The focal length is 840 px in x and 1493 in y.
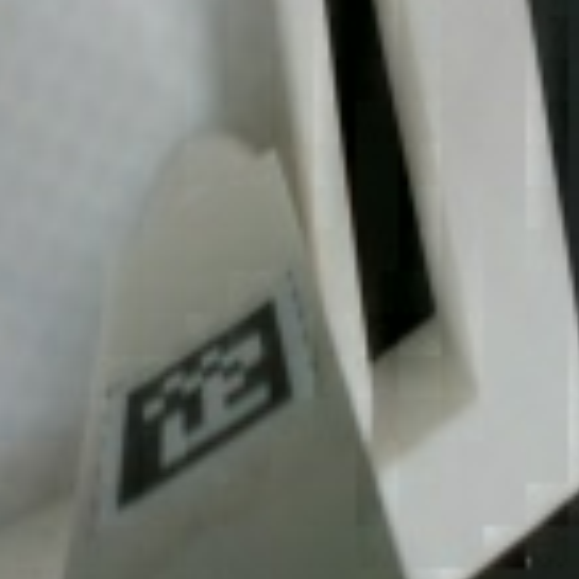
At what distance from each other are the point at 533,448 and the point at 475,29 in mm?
49

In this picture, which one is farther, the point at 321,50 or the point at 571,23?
the point at 571,23

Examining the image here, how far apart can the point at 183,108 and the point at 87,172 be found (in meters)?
0.021

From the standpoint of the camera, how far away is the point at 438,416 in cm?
16.5

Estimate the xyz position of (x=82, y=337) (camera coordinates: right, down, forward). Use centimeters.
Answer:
(-4.4, 0.6, 17.8)

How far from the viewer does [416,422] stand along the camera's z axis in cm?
16.8

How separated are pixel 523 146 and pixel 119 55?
0.262ft

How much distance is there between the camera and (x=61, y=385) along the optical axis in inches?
7.07

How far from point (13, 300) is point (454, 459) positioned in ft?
0.304

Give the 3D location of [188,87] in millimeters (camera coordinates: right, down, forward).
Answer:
(-21, -23, 174)

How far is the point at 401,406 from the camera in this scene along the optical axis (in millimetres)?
174

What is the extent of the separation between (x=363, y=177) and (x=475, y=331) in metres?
0.034

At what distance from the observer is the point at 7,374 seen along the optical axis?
178mm

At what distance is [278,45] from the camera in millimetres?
174

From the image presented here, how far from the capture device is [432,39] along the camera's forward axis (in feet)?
0.495

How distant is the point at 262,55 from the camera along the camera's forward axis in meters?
0.175

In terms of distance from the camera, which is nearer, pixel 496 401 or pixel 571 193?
pixel 496 401

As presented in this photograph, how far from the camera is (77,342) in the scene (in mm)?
178

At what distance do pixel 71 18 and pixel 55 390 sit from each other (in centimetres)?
4.5

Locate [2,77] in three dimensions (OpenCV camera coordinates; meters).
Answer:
(-0.057, -0.024, 0.169)
